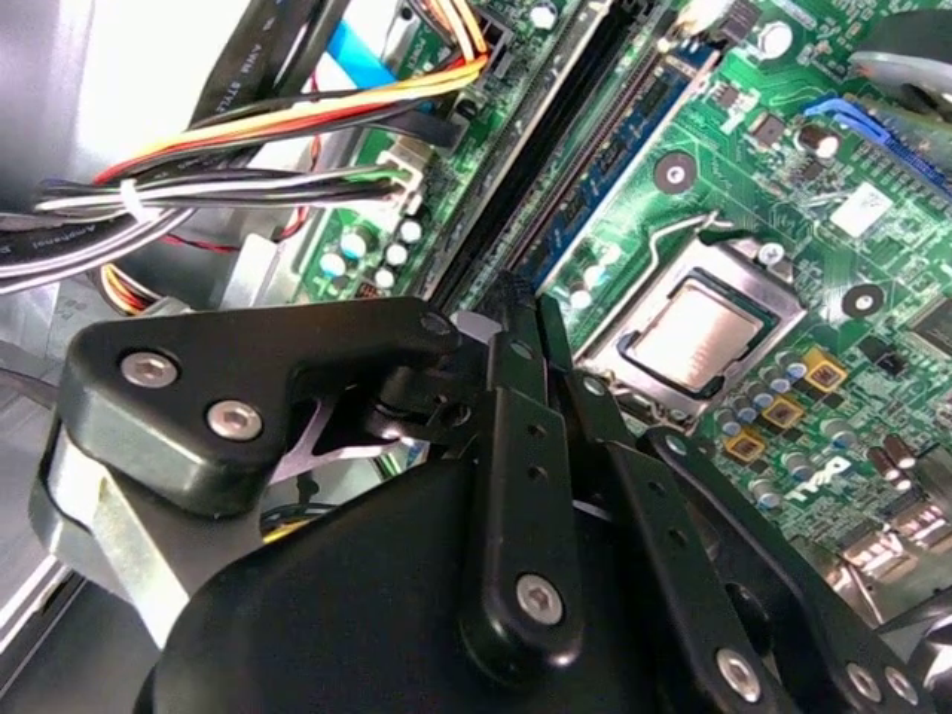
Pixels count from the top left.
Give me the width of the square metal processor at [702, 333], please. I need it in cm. 3.3 cm
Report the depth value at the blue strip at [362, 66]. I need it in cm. 12.2 cm
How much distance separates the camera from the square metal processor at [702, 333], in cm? 18.7 cm
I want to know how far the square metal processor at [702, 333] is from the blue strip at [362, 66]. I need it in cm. 12.8 cm
